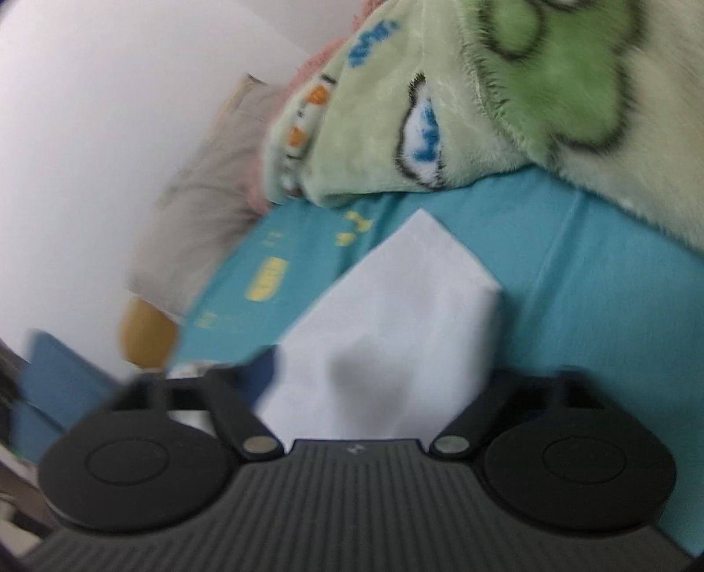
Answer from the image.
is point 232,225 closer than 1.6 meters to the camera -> yes
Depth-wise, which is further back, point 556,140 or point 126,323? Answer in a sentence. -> Checking point 556,140 against point 126,323, the farther from the camera turns out to be point 126,323.
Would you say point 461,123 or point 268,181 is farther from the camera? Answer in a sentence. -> Comparing point 268,181 and point 461,123, the more distant object is point 268,181.
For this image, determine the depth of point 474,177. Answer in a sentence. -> The depth of point 474,177 is 0.187 meters.
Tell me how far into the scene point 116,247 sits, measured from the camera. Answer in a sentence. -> The depth of point 116,247 is 0.799 meters.
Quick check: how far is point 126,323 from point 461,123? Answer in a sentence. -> Measured in 3D, the distance from point 126,323 to point 461,123 is 1.045 meters.
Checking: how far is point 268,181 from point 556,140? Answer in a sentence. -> The direct distance between point 268,181 and point 556,140 works out to 0.377 meters.
